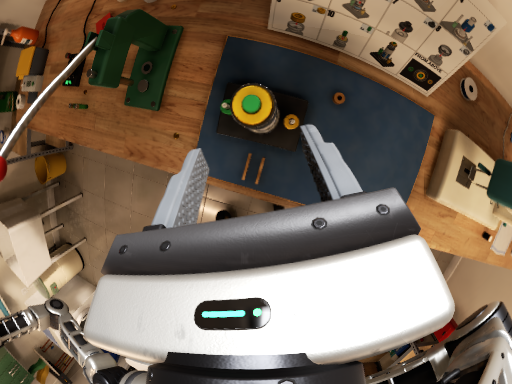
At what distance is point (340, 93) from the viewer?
0.386 m

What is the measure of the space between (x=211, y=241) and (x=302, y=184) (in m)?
0.417

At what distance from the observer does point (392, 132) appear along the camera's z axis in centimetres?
41.0

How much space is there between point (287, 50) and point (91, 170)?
1831mm

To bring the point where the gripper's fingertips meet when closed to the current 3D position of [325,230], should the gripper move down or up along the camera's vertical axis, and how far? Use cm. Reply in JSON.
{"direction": "down", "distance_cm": 4.2}

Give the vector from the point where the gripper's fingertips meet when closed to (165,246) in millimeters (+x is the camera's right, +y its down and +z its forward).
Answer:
(-27, 49, -84)

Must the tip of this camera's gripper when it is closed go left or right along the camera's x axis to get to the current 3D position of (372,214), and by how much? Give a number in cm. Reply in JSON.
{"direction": "right", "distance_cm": 3.7}

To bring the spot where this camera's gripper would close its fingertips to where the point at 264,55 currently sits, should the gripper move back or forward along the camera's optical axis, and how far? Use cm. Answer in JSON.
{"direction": "forward", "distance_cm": 24.1}

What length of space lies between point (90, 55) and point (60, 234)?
2402 millimetres

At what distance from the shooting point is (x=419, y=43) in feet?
0.865

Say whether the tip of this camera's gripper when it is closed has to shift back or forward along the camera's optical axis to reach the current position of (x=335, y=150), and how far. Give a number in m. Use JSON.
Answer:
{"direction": "back", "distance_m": 0.043}

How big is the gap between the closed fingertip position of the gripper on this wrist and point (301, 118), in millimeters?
294

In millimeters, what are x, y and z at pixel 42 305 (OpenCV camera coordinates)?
(-630, 335, 338)

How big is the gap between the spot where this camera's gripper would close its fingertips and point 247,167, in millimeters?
307

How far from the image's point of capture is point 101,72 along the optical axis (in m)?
0.260

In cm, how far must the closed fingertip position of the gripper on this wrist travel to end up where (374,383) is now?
31.2

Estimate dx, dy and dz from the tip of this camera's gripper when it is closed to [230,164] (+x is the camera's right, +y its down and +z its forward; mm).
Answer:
(-53, -29, 315)

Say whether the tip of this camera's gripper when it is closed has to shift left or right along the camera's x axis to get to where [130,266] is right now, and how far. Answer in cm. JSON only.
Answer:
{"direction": "left", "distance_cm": 4.1}

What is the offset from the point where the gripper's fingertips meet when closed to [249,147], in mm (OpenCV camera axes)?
(-11, -64, 301)

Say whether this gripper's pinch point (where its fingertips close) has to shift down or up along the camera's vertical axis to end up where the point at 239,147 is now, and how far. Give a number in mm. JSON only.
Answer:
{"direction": "up", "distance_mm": 64}
